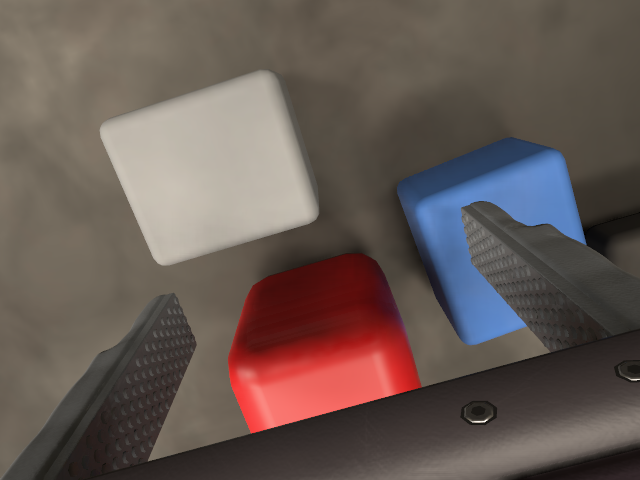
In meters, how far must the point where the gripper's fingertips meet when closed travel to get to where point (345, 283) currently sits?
0.031

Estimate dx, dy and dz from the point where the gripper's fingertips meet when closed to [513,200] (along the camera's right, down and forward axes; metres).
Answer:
(0.078, -0.031, 0.016)

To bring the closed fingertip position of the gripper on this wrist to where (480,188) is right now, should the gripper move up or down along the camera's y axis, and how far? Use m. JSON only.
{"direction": "up", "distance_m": 0.036}

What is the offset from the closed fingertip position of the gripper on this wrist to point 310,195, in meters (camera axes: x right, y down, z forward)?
(-0.005, -0.033, 0.015)

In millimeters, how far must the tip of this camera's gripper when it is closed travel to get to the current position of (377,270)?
56

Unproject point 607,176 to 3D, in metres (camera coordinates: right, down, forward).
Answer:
(0.150, -0.033, 0.255)

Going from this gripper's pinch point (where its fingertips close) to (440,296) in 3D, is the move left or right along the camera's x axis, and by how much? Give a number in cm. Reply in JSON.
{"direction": "right", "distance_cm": 5.7}

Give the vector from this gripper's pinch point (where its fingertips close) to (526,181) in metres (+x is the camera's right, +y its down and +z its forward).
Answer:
(0.083, -0.038, 0.013)

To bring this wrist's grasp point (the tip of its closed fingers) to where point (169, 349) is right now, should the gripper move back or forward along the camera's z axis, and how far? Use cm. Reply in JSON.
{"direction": "back", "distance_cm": 1.8}

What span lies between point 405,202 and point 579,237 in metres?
0.075

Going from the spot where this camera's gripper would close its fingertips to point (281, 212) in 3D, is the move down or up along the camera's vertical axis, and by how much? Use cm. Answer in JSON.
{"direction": "up", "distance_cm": 2.6}

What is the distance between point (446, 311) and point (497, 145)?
0.274 ft

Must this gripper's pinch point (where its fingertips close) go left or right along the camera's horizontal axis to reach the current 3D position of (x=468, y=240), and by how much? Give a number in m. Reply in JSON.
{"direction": "right", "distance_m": 0.053}

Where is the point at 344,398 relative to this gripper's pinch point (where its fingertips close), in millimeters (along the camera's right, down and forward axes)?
(8, 46, 2)

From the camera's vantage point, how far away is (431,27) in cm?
23.1

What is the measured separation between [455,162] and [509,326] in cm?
8.1

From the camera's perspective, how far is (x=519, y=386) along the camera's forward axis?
6.7 cm

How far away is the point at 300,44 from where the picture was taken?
0.232 m

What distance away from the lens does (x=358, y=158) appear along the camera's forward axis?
0.818ft

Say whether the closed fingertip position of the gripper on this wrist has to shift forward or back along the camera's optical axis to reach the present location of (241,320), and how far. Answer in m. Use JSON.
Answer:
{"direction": "forward", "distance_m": 0.035}
